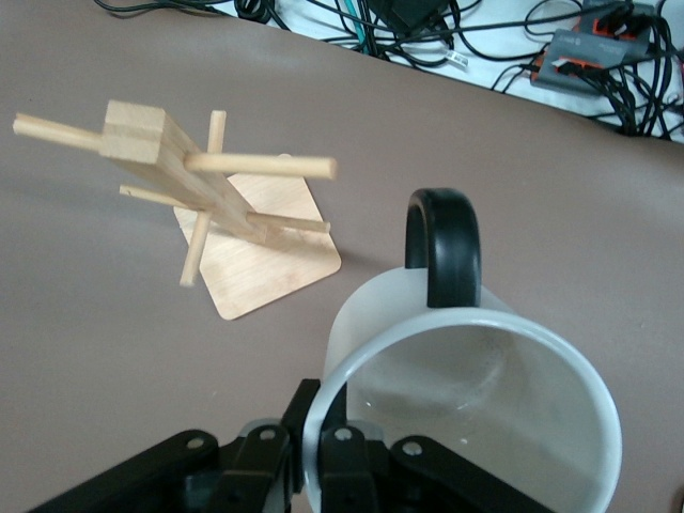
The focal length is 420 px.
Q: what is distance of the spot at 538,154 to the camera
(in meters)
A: around 0.540m
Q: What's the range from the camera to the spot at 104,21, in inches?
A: around 20.8in
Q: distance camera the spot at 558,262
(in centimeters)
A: around 53.1cm
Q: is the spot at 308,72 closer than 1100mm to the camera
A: yep
